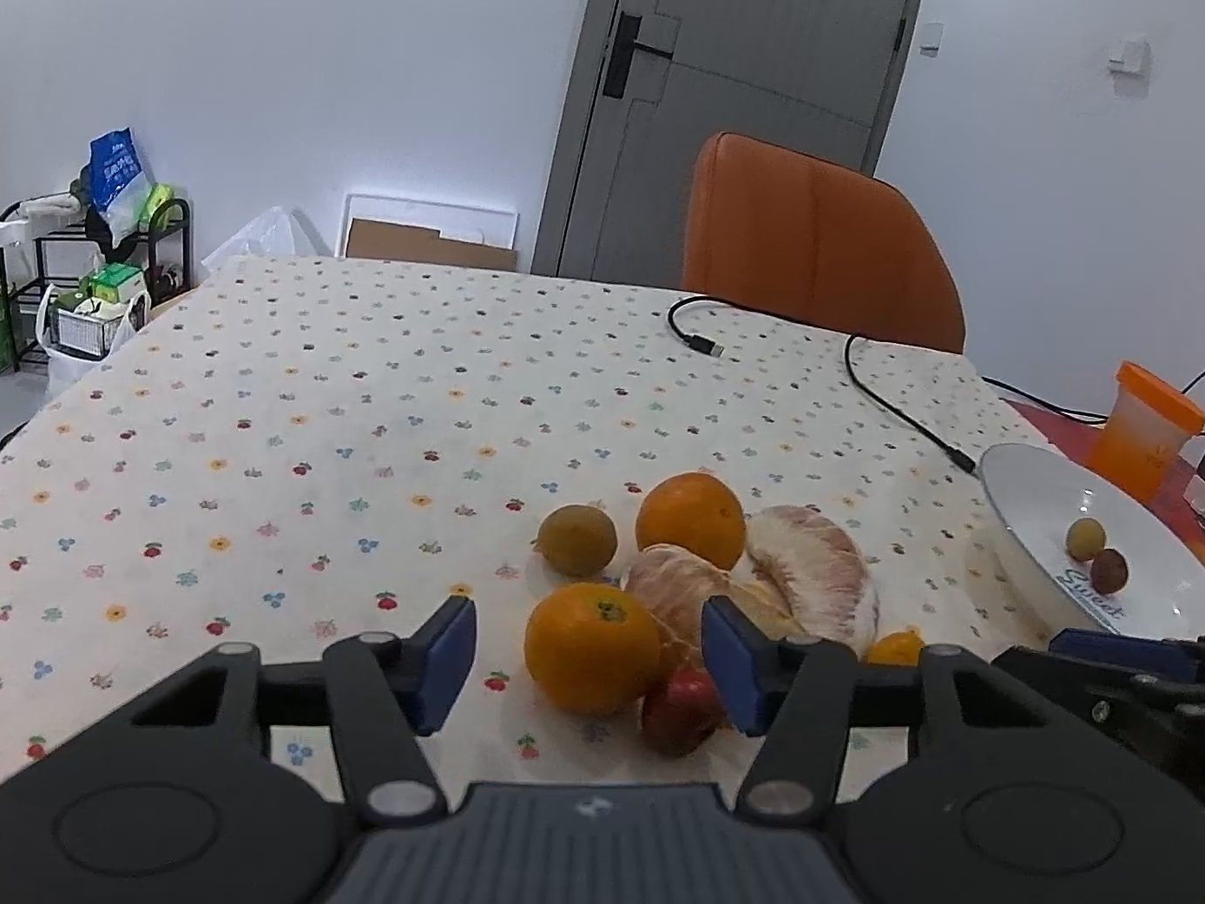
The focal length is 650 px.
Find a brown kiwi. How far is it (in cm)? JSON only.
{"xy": [576, 539], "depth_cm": 22.1}
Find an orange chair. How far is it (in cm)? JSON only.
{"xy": [817, 242], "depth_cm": 71.7}
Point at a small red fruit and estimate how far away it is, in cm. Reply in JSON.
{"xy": [680, 711], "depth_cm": 16.5}
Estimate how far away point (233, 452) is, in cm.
24.3
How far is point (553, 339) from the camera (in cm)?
40.8
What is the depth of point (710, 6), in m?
1.348
